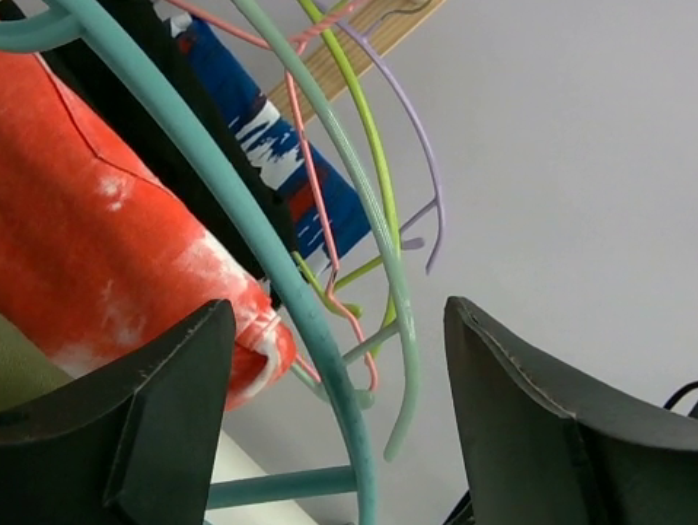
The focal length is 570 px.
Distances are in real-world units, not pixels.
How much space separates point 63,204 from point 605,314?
0.61m

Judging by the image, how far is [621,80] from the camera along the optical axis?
600 mm

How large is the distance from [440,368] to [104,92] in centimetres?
52.1

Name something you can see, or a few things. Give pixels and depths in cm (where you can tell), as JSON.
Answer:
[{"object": "teal hanger", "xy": [281, 280]}, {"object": "red-orange trousers", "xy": [19, 207], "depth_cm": 25.3}]

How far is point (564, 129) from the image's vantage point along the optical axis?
2.035 ft

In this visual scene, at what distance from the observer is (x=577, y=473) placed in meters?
0.07

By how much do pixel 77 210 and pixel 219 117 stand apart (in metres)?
0.18

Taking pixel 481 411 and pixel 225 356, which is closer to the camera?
pixel 481 411

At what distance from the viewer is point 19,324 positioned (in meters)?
0.27

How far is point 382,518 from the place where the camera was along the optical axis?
2.777ft

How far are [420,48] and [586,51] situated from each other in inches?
6.85

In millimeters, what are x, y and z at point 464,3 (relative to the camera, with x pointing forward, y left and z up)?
(592, -122, 274)

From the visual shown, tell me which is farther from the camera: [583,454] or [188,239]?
[188,239]

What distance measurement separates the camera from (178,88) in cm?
40.6

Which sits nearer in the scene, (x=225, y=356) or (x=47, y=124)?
(x=225, y=356)

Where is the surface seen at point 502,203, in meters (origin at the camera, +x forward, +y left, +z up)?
(0.653, -0.174, 0.068)

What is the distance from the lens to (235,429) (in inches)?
33.62

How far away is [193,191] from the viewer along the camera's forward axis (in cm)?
39.6
